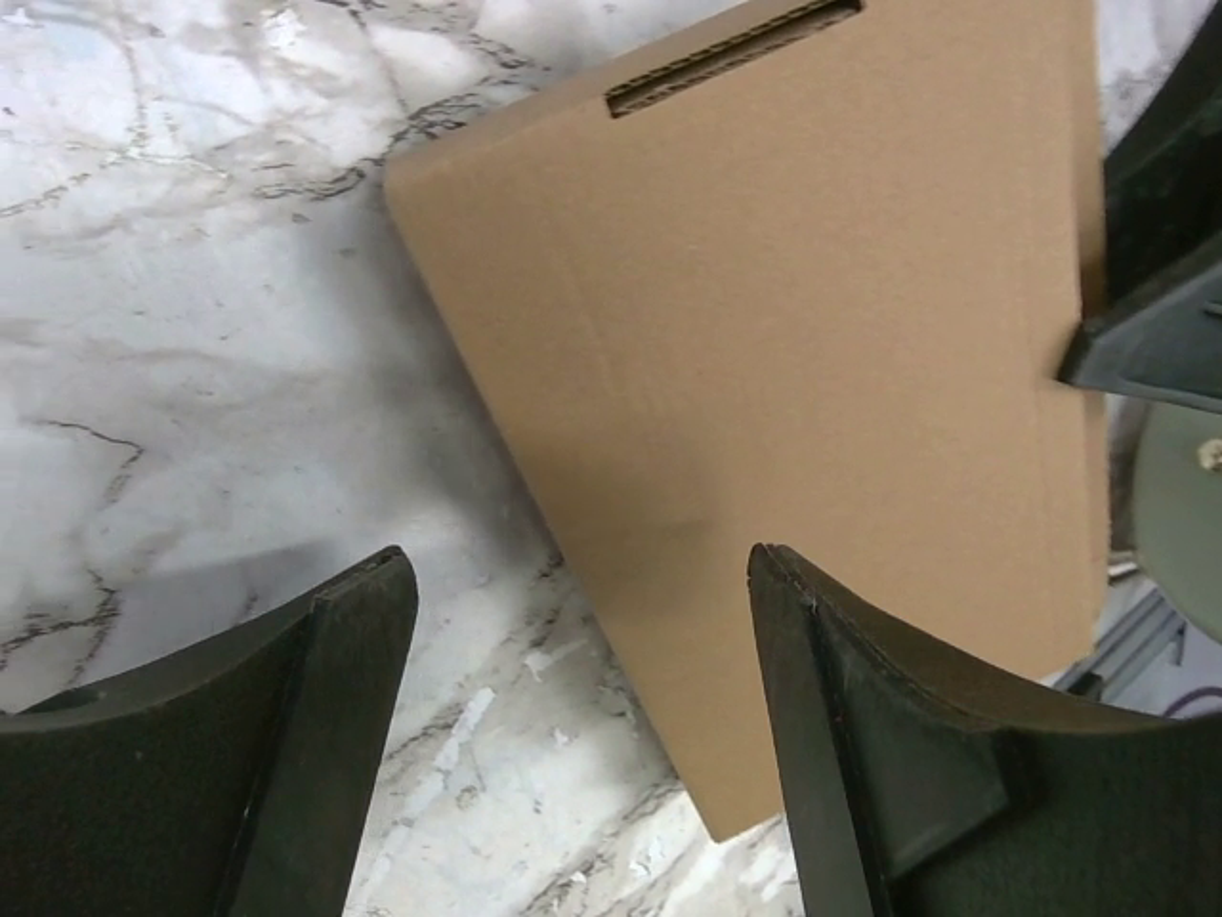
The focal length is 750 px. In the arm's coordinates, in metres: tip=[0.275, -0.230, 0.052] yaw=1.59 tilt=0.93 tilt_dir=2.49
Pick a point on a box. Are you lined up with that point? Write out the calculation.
Box: pixel (753, 276)
Spot straight below the gripper: (478, 521)
Error right in the picture ≈ 0.033 m
Error up in the picture ≈ 0.055 m
Picture right, in the arm's axes = (cos(yaw), sin(yaw)) = (cos(1.59), sin(1.59)) = (-0.019, 1.000)
Picture up, in the arm's axes = (-sin(yaw), cos(yaw)) = (-1.000, -0.019)
Move = error right · picture right + error up · picture up = 0.033 · (-0.019, 1.000) + 0.055 · (-1.000, -0.019) = (-0.056, 0.032) m
Goal = tip + move = (0.275, -0.230) + (-0.056, 0.032) = (0.219, -0.198) m
Length of the move = √((-0.056)² + 0.032²) = 0.064 m
Lined up (within 0.02 m)? 0.064 ≥ 0.02, so no
